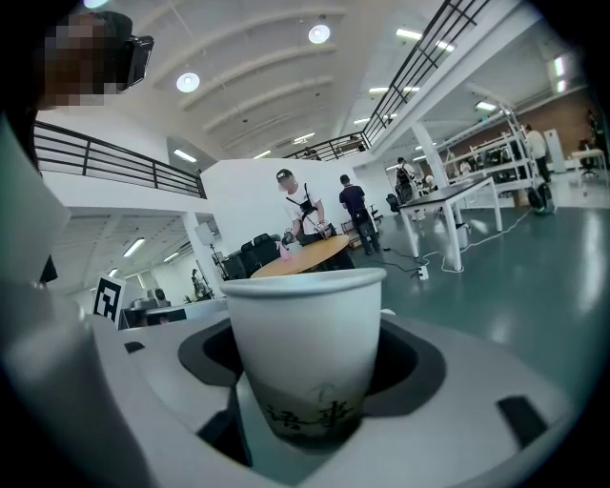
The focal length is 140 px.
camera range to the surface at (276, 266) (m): 1.24
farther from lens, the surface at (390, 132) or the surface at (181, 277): surface at (181, 277)
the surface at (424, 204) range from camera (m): 1.16
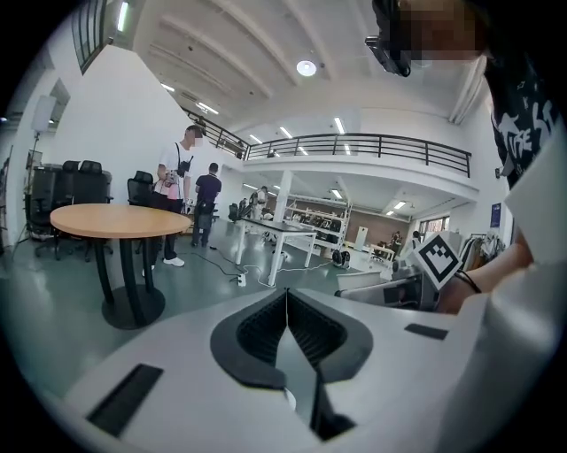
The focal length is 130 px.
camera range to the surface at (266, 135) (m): 6.62
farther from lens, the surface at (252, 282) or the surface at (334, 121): surface at (334, 121)
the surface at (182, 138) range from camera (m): 2.08
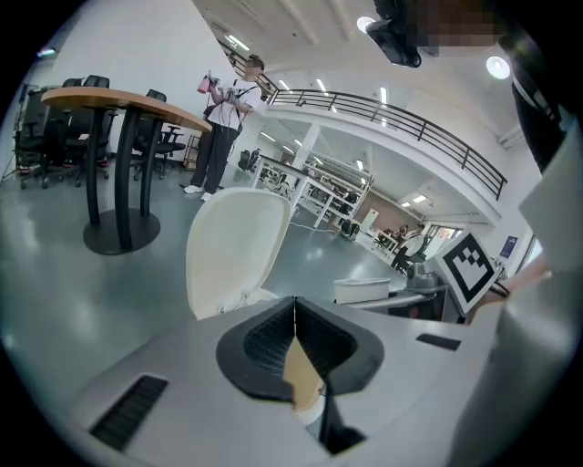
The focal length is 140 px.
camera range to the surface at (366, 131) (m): 2.48
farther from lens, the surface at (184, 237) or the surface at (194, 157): surface at (194, 157)
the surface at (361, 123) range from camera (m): 2.44
